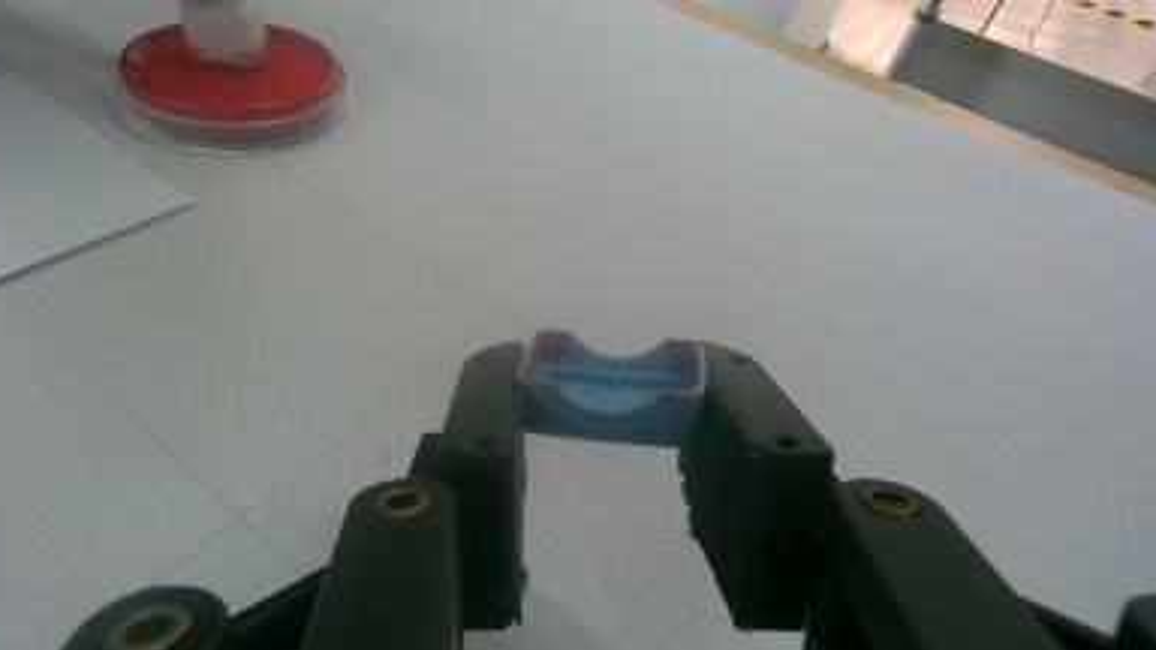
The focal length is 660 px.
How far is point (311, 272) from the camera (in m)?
0.194
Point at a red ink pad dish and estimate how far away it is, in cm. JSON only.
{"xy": [233, 79], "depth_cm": 23.5}
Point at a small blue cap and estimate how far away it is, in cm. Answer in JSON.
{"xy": [609, 389], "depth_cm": 8.8}
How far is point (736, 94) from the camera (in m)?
0.337
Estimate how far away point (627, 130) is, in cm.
28.9
